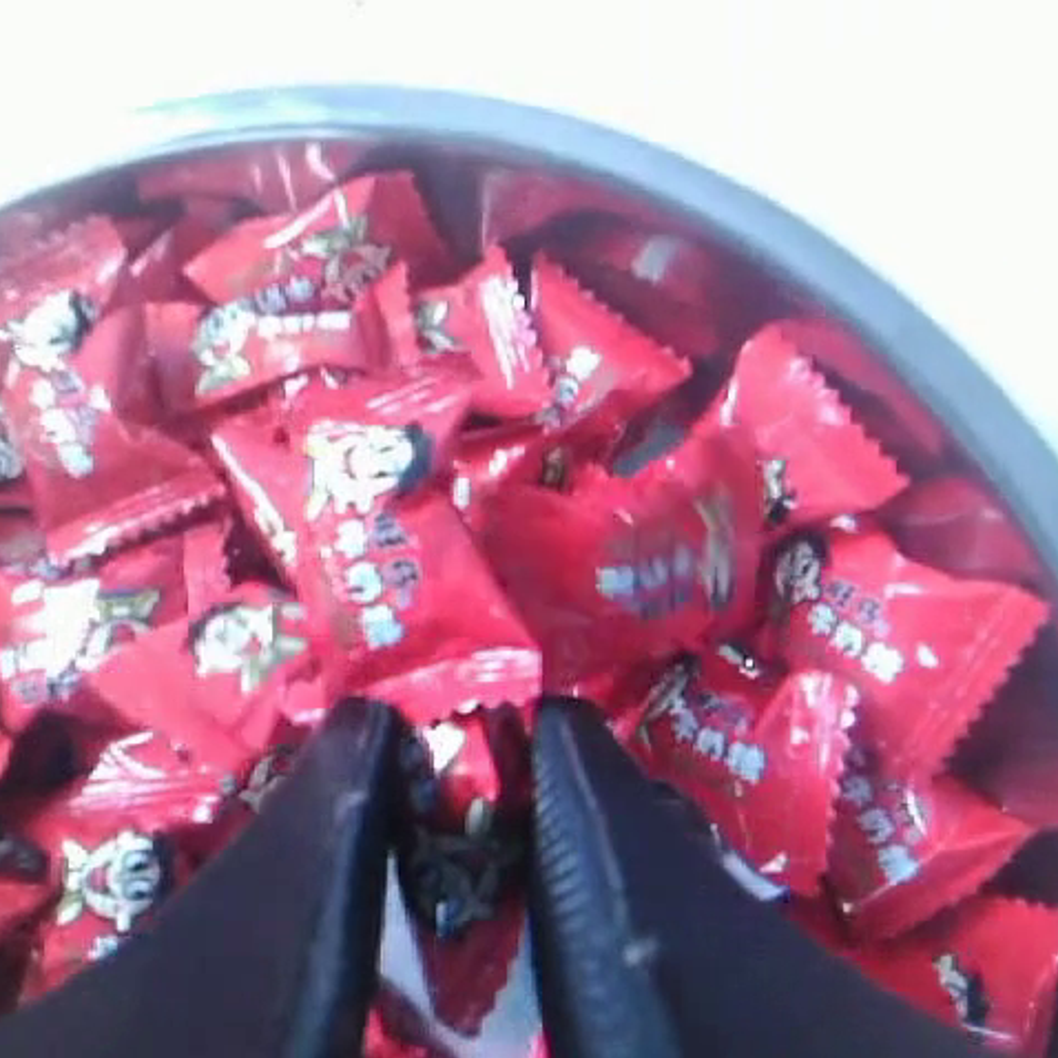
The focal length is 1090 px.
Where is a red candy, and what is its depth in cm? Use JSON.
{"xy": [926, 642], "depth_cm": 14.3}
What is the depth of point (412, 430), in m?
0.116
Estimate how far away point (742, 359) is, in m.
0.156
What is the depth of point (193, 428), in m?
0.163
